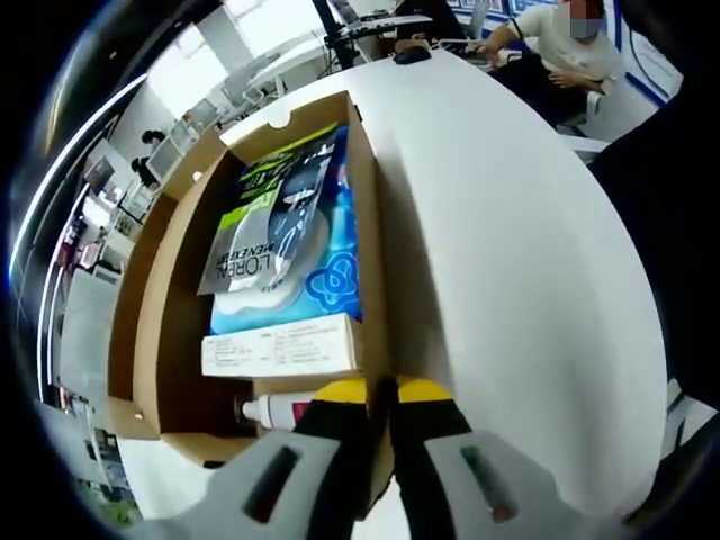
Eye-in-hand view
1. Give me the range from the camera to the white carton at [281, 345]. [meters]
Maybe 0.121m.
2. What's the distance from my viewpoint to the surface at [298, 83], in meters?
The camera is 1.720m from the surface at [298, 83].
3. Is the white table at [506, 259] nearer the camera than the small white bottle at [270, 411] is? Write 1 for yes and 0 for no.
0
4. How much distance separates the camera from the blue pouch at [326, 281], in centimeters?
14.5cm from the camera.
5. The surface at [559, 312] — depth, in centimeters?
Looks like 13.1cm.
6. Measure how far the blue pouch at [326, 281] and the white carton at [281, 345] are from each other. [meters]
The distance is about 0.048m.
